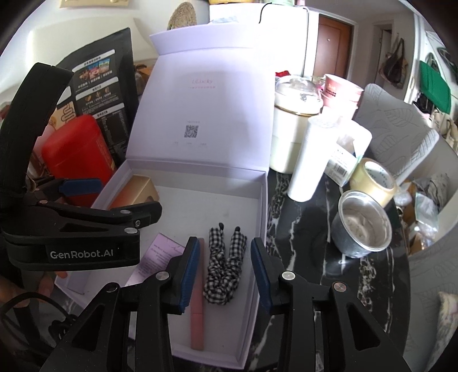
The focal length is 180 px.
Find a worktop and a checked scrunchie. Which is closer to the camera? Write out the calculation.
Worktop: at (309, 229), depth ≈ 23.2 cm
Checked scrunchie: at (225, 269), depth ≈ 17.5 cm
Compare the depths: 17.5 < 23.2
Closer: checked scrunchie
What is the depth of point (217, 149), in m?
0.230
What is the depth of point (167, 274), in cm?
7.9
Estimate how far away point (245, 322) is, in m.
0.147
